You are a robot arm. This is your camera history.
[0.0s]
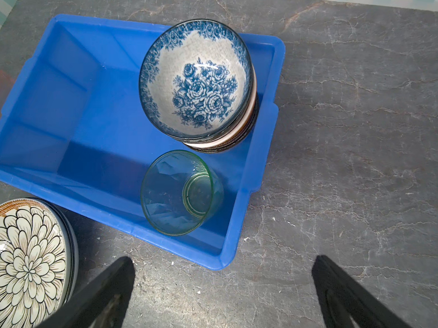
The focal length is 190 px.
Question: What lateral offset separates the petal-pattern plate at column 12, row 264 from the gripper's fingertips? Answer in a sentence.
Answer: Seen from the wrist camera, the petal-pattern plate at column 12, row 264 is offset from the fingertips by 33.8 cm left.

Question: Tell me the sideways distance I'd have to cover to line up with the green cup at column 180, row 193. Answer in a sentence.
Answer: Taken left-right from the claw, the green cup at column 180, row 193 is located 6.2 cm left.

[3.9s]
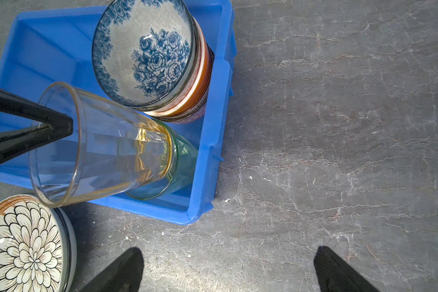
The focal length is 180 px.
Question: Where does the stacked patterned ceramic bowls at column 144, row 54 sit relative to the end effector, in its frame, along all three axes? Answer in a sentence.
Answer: From the current fingertip position, the stacked patterned ceramic bowls at column 144, row 54 is reached by moving 10.3 cm left, 9.1 cm up and 20.0 cm forward.

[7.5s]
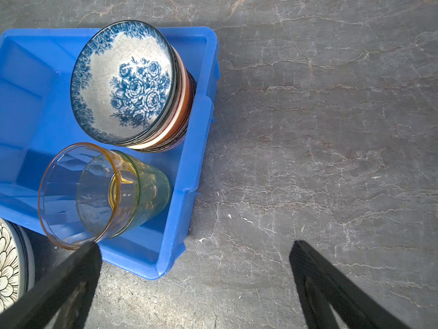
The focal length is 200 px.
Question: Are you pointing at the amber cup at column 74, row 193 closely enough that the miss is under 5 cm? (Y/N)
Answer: N

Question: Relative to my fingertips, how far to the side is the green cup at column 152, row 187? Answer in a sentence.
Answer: For the fingers to line up with the green cup at column 152, row 187, the hand should shift 4.5 cm left.

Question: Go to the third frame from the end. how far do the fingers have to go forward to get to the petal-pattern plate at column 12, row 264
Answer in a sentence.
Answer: Measured along the approach axis, the fingertips are short of the petal-pattern plate at column 12, row 264 by 14.6 cm.

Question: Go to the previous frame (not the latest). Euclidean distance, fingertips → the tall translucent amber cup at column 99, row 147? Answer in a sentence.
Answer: From the end effector fingertips to the tall translucent amber cup at column 99, row 147 it is 10.7 cm.

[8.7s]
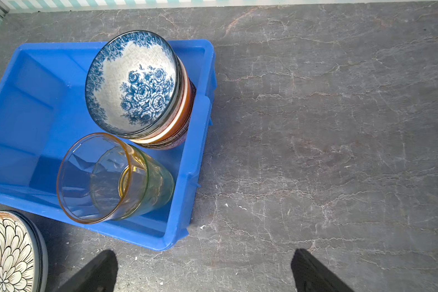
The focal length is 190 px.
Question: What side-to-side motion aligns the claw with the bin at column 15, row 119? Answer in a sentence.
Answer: With respect to the gripper tips, the lateral displacement of the bin at column 15, row 119 is 33.3 cm left.

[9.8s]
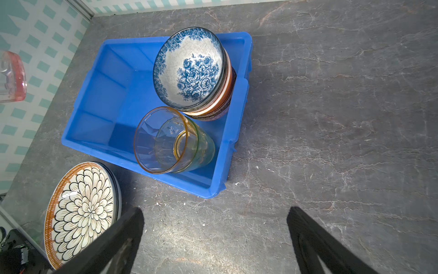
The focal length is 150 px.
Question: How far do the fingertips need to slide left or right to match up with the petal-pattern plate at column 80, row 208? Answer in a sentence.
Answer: Laterally, the petal-pattern plate at column 80, row 208 lies away from the gripper tips by 32.0 cm left.

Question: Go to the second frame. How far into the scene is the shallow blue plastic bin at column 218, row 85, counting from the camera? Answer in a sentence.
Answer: The distance between the lens and the shallow blue plastic bin at column 218, row 85 is 19.5 cm.

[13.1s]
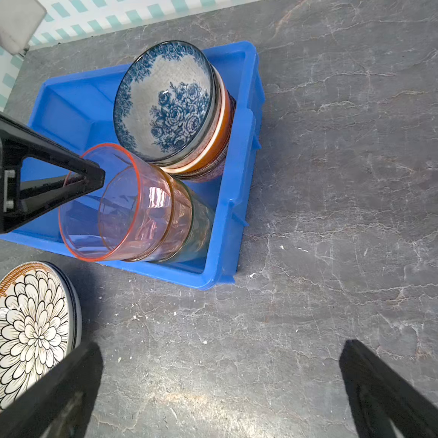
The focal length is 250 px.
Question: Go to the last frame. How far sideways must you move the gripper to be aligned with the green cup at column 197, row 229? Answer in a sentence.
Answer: In the left-right direction, the green cup at column 197, row 229 is displaced from the claw by 2.1 cm left.

